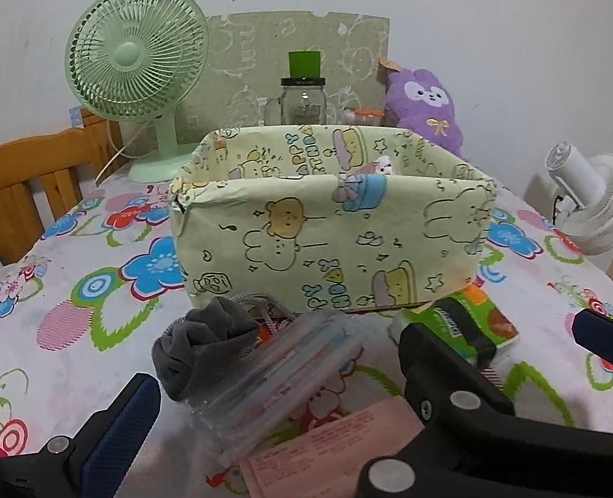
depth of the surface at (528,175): 720 mm
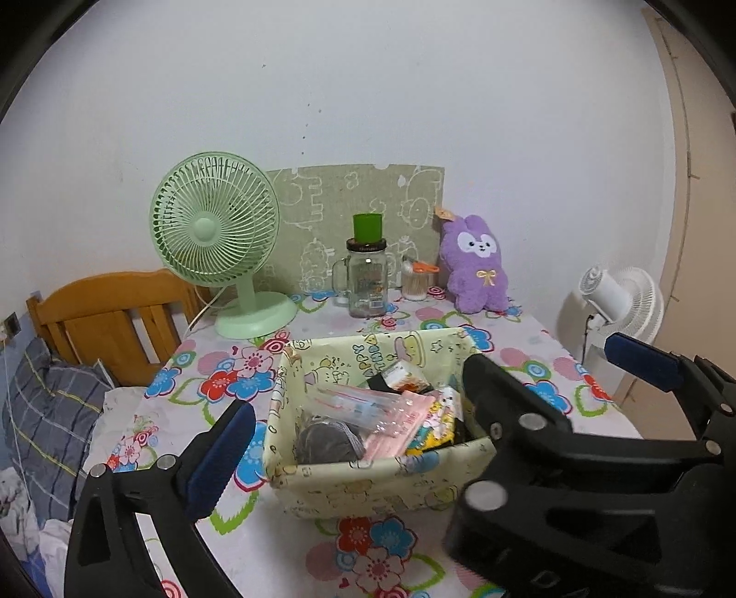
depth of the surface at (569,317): 772 mm
